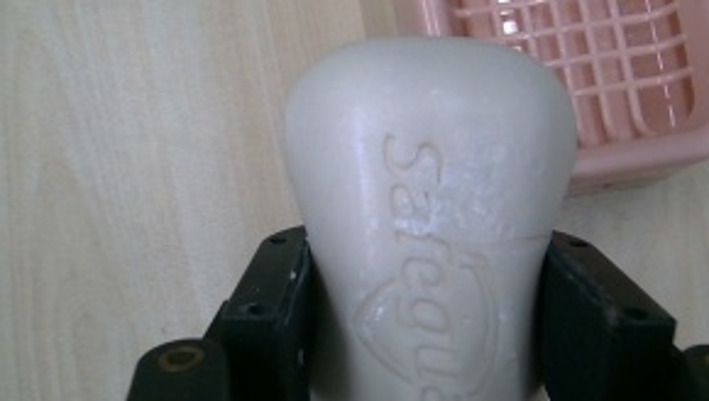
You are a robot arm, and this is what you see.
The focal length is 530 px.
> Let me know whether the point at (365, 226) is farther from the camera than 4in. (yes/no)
No
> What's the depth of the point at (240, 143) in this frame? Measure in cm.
17.2cm from the camera.
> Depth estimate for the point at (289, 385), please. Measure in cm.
Somewhere near 6.9cm.
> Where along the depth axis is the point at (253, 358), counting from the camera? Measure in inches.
It's about 2.7in away.
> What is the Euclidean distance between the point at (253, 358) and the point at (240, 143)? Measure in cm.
About 11.4cm.
